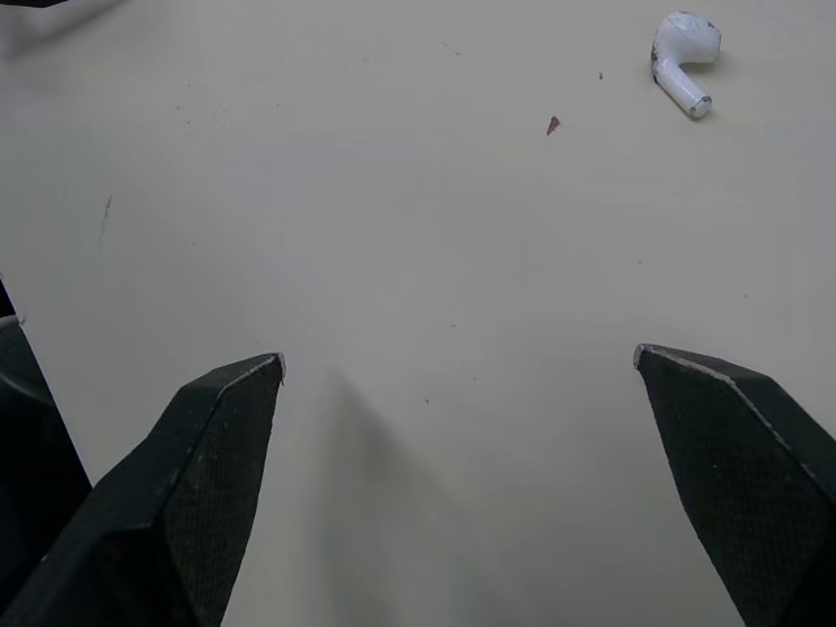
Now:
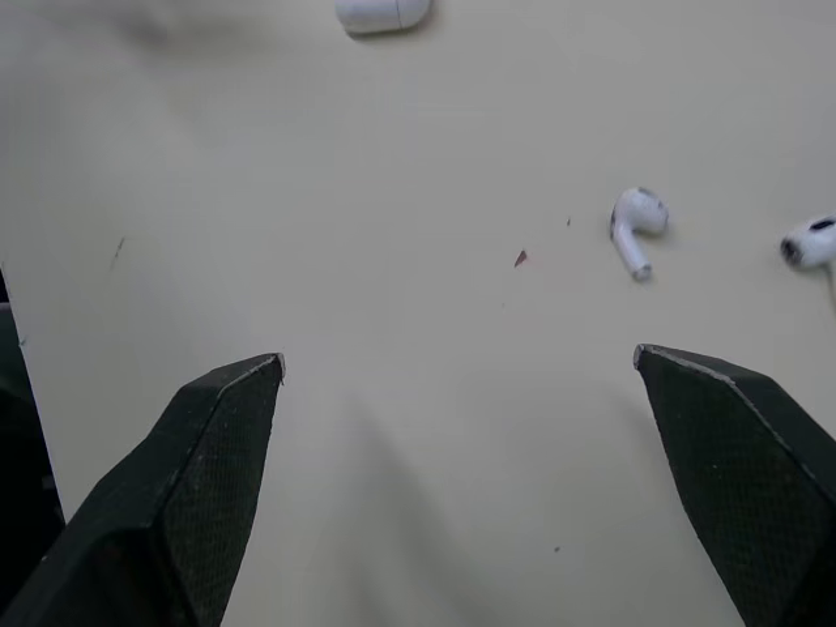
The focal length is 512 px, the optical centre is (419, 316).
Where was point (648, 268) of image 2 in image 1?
[707, 100]
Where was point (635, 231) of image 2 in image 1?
[683, 65]
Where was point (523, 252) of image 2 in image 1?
[554, 119]
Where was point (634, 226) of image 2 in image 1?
[681, 59]
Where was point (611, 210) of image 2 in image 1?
[652, 46]
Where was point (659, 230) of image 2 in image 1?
[711, 59]
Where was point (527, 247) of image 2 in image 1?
[555, 112]
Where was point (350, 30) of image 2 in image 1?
out of view
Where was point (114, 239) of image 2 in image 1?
[102, 200]
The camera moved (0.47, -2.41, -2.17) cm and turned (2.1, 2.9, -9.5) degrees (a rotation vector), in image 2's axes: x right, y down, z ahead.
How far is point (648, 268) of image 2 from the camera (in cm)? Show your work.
In image 1: (707, 100)
Lens distortion: small
With the camera's turn undone = (707, 100) rotated by (-2.1, -2.9, 9.5) degrees = (699, 173)
Parallax in y = 173 - 268 = -95 px
Pixels from centre = 173 - 316 = -143 px
Depth = (focal length × move down - pixels from centre × move ahead) / parallax = (512 × (-2.41) - (-143) × (-2.17)) / (-95) = (-1233.92 - 310.31) / (-95) = -1544.23 / (-95) = 16.3 cm
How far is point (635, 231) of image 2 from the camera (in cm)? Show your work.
In image 1: (683, 65)
Lens distortion: small
With the camera's turn undone = (683, 65) rotated by (-2.1, -2.9, 9.5) degrees = (682, 137)
Parallax in y = 137 - 231 = -94 px
Pixels from centre = 137 - 316 = -179 px
Depth = (focal length × move down - pixels from centre × move ahead) / parallax = (512 × (-2.41) - (-179) × (-2.17)) / (-94) = (-1233.92 - 388.43) / (-94) = -1622.35 / (-94) = 17.3 cm
